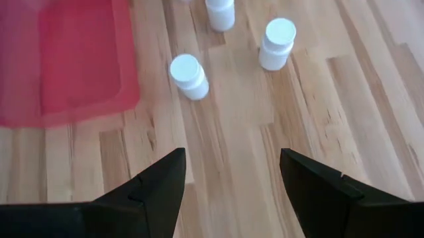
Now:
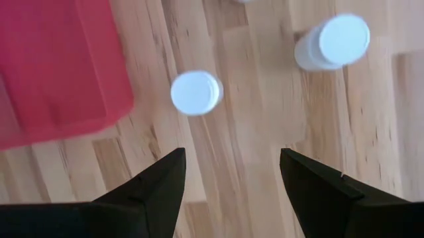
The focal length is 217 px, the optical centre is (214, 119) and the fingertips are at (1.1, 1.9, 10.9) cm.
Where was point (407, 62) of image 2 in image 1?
[338, 63]
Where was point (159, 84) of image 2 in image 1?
[160, 86]
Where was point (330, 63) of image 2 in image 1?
[276, 44]
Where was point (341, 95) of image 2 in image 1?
[296, 85]
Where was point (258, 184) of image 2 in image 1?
[239, 164]
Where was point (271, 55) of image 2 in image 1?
[243, 62]
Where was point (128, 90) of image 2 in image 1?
[137, 89]
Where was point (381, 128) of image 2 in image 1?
[331, 108]
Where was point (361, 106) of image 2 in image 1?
[312, 93]
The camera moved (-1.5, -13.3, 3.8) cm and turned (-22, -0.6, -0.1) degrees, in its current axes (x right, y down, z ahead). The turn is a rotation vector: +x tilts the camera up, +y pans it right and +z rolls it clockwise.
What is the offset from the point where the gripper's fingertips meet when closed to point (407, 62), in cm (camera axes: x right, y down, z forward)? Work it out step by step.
In image 1: (338, 63)
Lens distortion: small
Corrected for the turn = (338, 63) rotated by (22, 0.6, 0.1) degrees = (367, -42)
Shift in y = -42 - 62 = -104 px
Pixels from centre = -42 - 119 = -161 px
Depth = (focal length * move down - pixels from centre * move ahead) / shift = (217 * (-13.3) - (-161) * 3.8) / (-104) = (-2886.1 - (-611.8)) / (-104) = -2274.3 / (-104) = 21.9 cm
Right of the camera ≈ 19.8 cm
Down from the camera ≈ -5.8 cm
Offset = (right, down, depth) - fingertips = (19.8, -5.8, 21.9) - (1.1, 1.9, 10.9) = (18.7, -7.7, 11.0) cm
Between the fingers? no
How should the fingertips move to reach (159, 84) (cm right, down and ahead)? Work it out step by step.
In image 1: (160, 86)
Lens distortion: small
Corrected for the turn = (160, 86) rotated by (22, 0.6, 0.1) degrees = (155, -9)
Shift in y = -9 - 84 = -93 px
Pixels from centre = -9 - 119 = -128 px
Depth = (focal length * move down - pixels from centre * move ahead) / shift = (217 * (-13.3) - (-128) * 3.8) / (-93) = (-2886.1 - (-486.4)) / (-93) = -2399.7 / (-93) = 25.8 cm
Right of the camera = (x - centre x) * depth / focal length = (159 - 214) * 25.8 / 217 = -6.5 cm
Down from the camera = (y - centre y) * depth / focal length = (84 - 119) * 25.8 / 217 = -4.2 cm
Offset = (right, down, depth) - fingertips = (-6.5, -4.2, 25.8) - (1.1, 1.9, 10.9) = (-7.6, -6.1, 14.9) cm
Between the fingers? no
